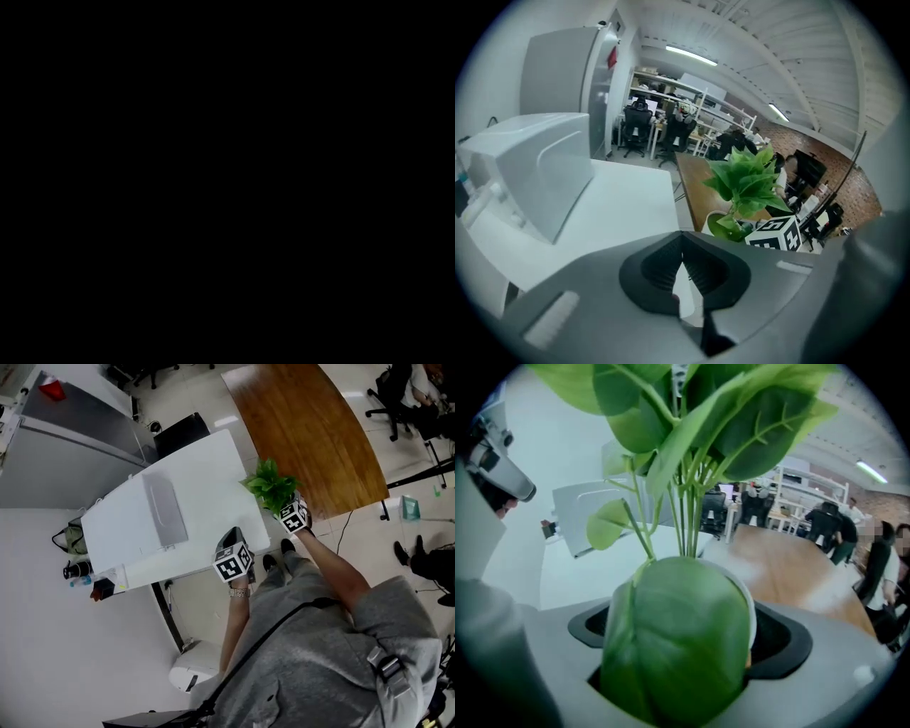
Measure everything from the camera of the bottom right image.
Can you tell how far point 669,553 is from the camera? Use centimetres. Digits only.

34.1

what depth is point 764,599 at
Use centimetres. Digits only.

19.8

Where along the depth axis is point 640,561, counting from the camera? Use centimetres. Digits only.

30.1

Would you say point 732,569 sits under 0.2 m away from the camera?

no

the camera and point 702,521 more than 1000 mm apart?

yes

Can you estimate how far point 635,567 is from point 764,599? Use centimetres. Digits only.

33.3

